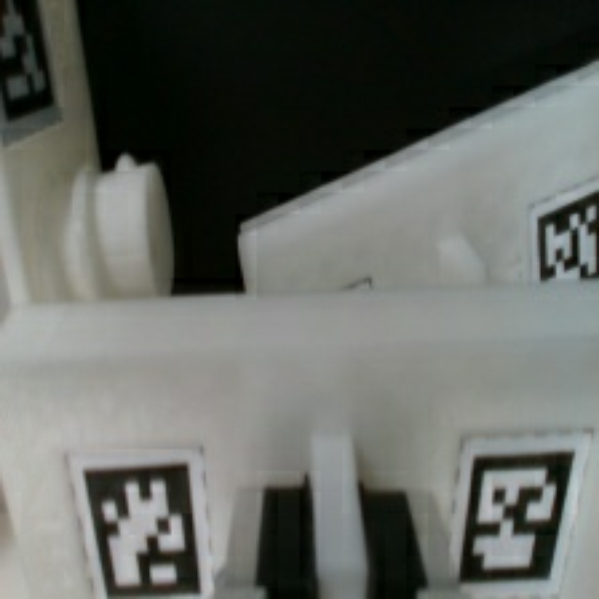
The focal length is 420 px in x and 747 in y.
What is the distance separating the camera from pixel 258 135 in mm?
132

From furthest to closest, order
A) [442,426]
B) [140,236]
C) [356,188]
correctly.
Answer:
[356,188] > [140,236] > [442,426]

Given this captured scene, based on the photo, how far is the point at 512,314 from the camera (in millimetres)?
72

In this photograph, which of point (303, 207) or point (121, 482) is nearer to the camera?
point (121, 482)

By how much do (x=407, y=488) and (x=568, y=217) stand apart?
0.09 m

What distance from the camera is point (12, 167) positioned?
83mm

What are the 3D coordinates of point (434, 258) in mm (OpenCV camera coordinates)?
(40, -6, 128)

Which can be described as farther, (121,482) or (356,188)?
(356,188)

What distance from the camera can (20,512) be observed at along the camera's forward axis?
0.247ft

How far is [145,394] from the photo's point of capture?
0.231 feet

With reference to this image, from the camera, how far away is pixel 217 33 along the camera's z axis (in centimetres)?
12.5

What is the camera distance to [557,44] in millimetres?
129

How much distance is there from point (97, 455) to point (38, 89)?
0.05 metres

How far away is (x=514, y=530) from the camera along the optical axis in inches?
3.10

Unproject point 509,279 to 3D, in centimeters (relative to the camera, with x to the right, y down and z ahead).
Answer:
(6.3, -0.3, 13.0)

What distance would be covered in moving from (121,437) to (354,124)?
88 millimetres

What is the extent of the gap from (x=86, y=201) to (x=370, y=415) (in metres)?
0.07

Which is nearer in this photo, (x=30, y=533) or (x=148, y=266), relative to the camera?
(x=30, y=533)

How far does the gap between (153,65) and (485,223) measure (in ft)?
0.34

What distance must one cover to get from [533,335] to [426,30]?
75mm

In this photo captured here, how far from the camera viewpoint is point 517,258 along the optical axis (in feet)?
0.42

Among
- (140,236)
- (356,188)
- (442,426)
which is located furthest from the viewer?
(356,188)

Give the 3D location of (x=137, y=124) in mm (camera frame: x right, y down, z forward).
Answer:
(-51, -29, 130)
